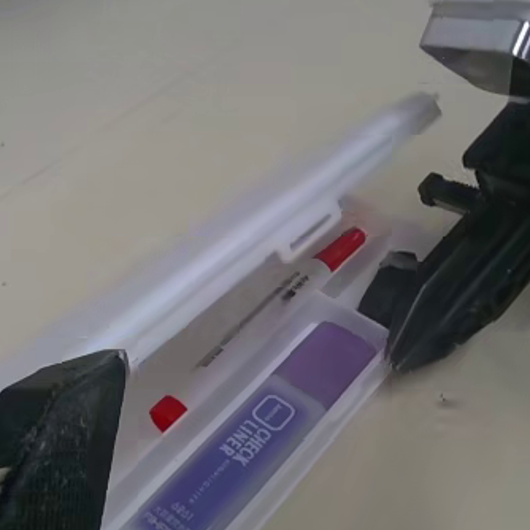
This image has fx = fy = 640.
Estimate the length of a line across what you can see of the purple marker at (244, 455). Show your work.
Real size: about 2.4 cm
Edge pixels: (217, 430), (268, 478)
Size in pixels = sqrt((268 - 217)^2 + (478 - 430)^2) = 70 px
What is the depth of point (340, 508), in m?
0.207
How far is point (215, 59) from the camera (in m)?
0.426
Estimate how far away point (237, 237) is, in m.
0.194
